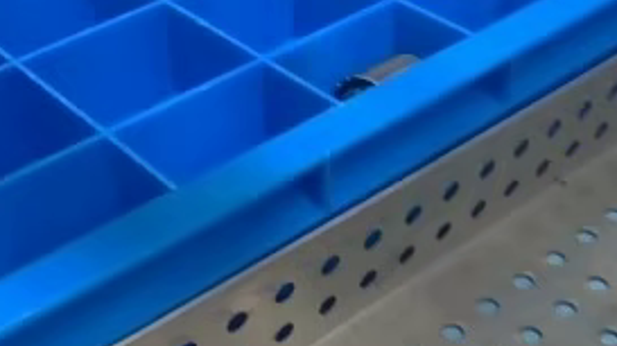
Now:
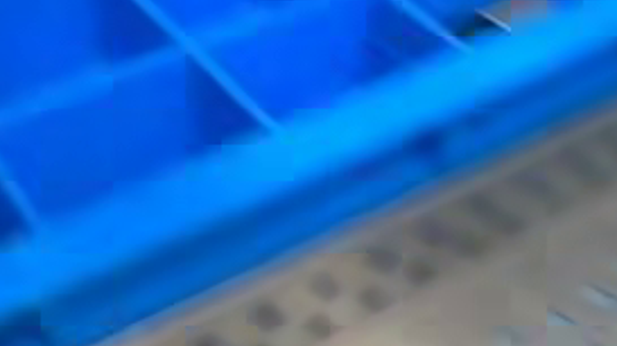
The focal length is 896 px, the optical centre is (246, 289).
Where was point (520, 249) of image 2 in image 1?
[418, 275]
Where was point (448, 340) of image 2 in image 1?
out of view
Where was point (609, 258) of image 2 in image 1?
[498, 274]
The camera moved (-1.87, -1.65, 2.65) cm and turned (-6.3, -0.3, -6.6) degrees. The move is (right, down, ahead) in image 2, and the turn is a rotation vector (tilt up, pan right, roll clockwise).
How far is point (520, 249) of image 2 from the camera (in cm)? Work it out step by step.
Same point in image 1: (418, 275)
Lens distortion: small
Without the rotation = (418, 275) rotated by (6.3, 0.3, 6.6) degrees = (430, 196)
Parallax in x = 430 - 520 = -90 px
Pixels from centre = 430 - 246 = 184 px
Depth = (focal length * move right - pixels from centre * move ahead) / parallax = (896 * (-1.87) - 184 * 2.65) / (-90) = (-1675.52 - 487.6) / (-90) = -2163.12 / (-90) = 24.0 cm
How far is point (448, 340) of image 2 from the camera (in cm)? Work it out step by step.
Same point in image 1: out of view, so can't triangulate
Depth by eye: about 21.9 cm
